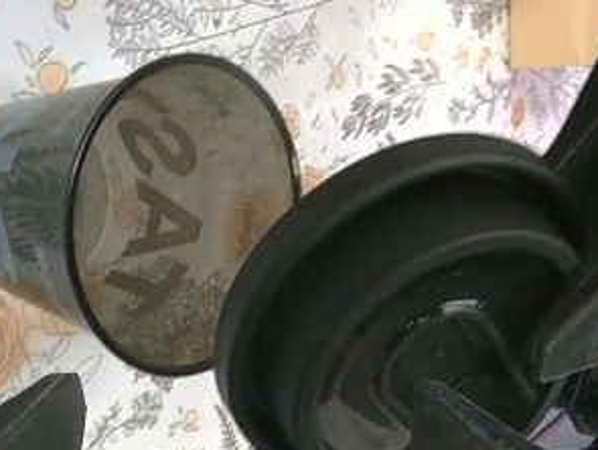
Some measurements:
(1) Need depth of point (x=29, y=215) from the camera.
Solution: 19.8 centimeters
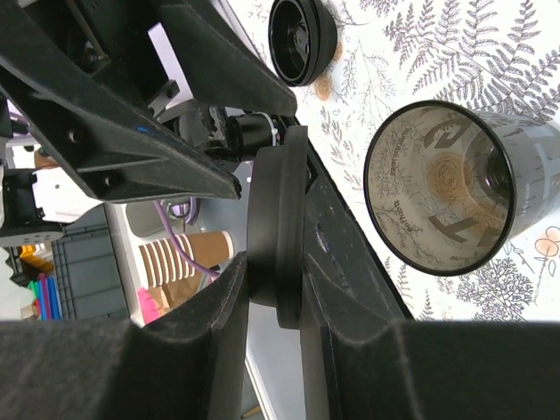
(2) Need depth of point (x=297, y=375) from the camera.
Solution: 57.8 centimeters
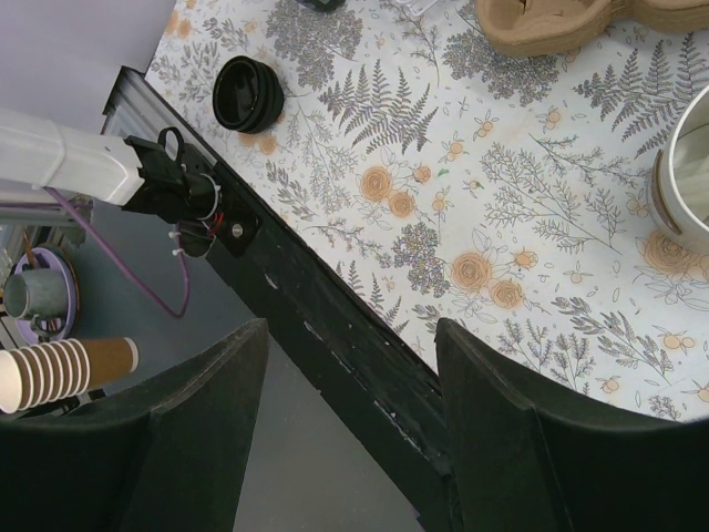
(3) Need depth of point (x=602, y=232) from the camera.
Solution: 38.4 centimeters
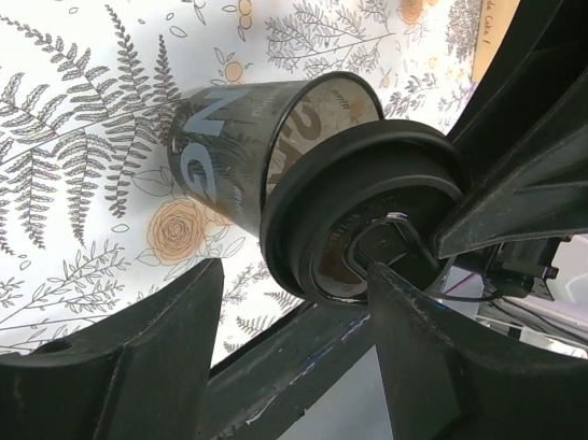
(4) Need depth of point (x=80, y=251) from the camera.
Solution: 20.9 centimeters
